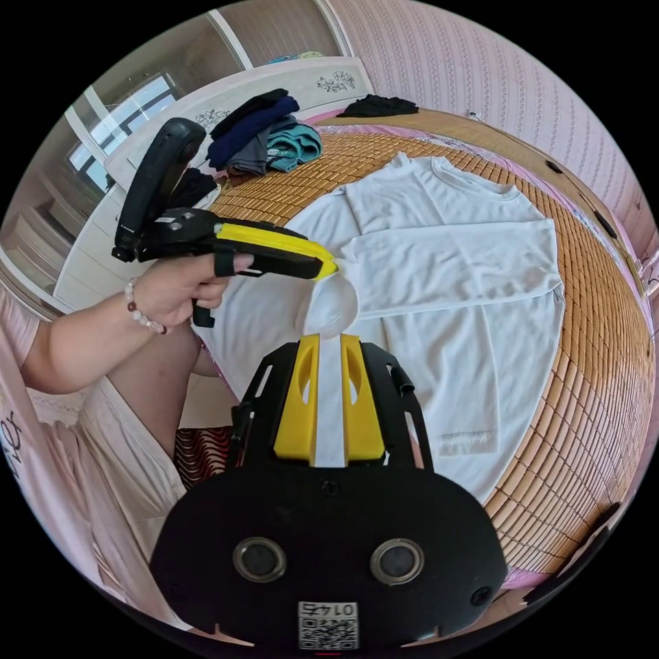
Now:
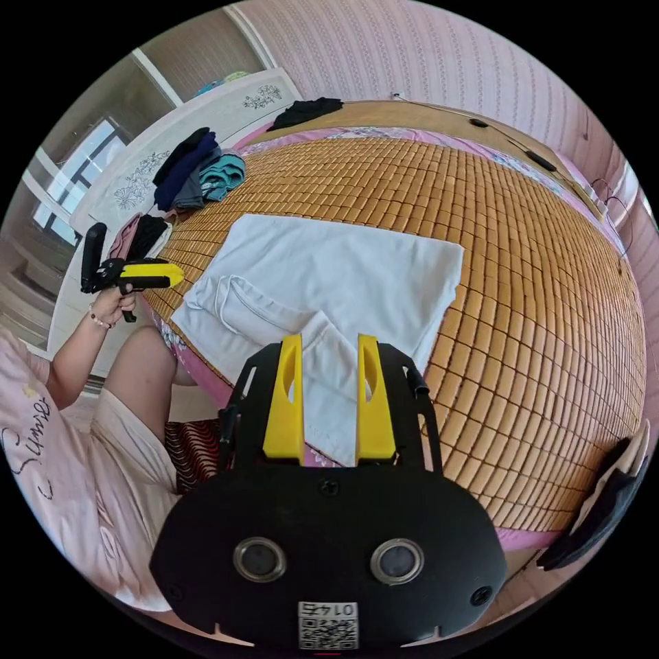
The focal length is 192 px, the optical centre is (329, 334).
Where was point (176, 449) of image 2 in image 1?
[187, 465]
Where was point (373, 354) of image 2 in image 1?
moved
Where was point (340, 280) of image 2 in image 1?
[468, 316]
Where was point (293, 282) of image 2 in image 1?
[408, 300]
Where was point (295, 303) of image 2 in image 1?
[412, 331]
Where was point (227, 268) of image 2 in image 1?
hidden
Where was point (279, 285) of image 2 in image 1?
[387, 298]
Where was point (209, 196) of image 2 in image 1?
[274, 164]
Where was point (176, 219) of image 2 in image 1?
[227, 182]
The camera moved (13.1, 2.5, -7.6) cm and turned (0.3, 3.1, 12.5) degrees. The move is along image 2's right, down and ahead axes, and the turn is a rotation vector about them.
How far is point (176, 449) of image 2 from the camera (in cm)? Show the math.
In image 1: (187, 465)
Lens distortion: too large to triangulate
Depth ~ 29.5 cm
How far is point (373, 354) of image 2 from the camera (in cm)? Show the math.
In image 1: it moved, so can't triangulate
Depth ~ 9.8 cm
